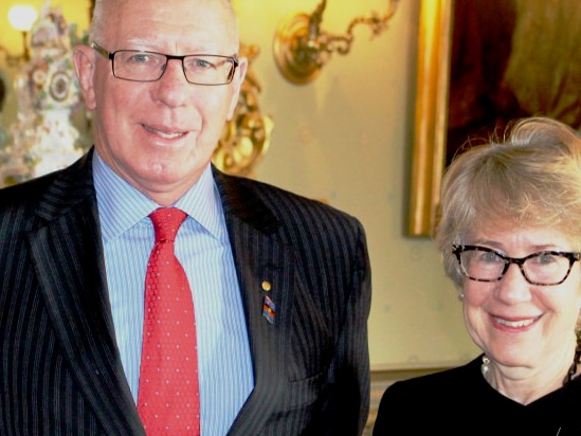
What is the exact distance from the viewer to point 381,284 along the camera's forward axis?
527 cm

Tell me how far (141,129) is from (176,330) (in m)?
0.36

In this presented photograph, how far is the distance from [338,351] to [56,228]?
627 millimetres

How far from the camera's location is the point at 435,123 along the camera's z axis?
5194 mm

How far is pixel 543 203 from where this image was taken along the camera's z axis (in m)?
1.96

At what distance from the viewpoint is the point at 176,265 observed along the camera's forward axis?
2.07m

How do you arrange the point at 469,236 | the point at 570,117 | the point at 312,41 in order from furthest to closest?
the point at 570,117 → the point at 312,41 → the point at 469,236

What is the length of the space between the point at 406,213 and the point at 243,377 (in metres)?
3.28

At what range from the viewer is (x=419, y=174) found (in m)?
5.18

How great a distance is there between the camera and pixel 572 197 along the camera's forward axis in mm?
1965

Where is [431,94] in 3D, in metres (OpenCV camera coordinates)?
(0.64, -0.56, 5.19)

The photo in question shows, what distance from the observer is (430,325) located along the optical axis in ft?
17.8

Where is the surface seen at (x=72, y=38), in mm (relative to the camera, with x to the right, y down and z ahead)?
(-763, -628, 4012)

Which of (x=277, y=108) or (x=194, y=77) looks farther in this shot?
(x=277, y=108)

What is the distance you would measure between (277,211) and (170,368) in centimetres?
44

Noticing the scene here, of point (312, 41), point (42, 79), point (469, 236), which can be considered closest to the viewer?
point (469, 236)

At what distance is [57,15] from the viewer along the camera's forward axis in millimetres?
3962

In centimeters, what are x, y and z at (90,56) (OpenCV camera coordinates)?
(-37, -30, 213)

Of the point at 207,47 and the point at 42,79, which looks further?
the point at 42,79

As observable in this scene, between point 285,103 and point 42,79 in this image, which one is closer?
point 42,79

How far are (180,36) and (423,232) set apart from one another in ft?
10.9

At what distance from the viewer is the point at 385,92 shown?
17.0 ft

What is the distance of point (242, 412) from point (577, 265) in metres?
0.64
